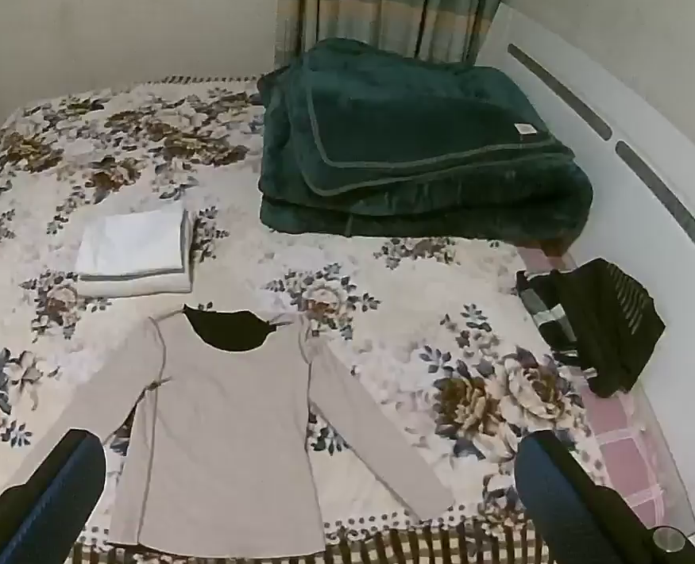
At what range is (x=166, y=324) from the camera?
90.6cm

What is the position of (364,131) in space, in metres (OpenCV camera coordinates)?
(0.041, -0.332, 1.041)

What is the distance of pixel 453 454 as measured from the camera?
0.787 metres

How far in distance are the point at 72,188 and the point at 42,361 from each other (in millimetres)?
589

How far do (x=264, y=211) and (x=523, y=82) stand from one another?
103.3cm

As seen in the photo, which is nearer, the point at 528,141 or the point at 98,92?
the point at 528,141

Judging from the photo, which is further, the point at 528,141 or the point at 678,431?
the point at 528,141

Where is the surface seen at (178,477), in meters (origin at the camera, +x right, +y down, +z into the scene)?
(-0.259, 0.305, 0.683)

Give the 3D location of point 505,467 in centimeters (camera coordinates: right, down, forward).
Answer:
(27.9, 31.9, 77.5)

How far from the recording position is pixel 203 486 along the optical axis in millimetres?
681

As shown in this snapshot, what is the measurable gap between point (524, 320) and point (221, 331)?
2.133 feet

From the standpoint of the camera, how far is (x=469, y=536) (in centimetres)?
67.8

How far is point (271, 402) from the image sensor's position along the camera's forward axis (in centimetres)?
81.1

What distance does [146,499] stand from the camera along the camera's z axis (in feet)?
2.125

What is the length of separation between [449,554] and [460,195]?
30.03 inches

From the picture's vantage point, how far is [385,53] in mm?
1661

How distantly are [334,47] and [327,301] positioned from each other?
0.964 m

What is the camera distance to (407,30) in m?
1.764

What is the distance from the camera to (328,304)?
1.000 m

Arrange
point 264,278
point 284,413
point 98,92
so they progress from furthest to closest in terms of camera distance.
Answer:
point 98,92, point 264,278, point 284,413

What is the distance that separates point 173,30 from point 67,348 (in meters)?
1.513

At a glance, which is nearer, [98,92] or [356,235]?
[356,235]

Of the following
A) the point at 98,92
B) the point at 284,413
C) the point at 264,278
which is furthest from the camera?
the point at 98,92
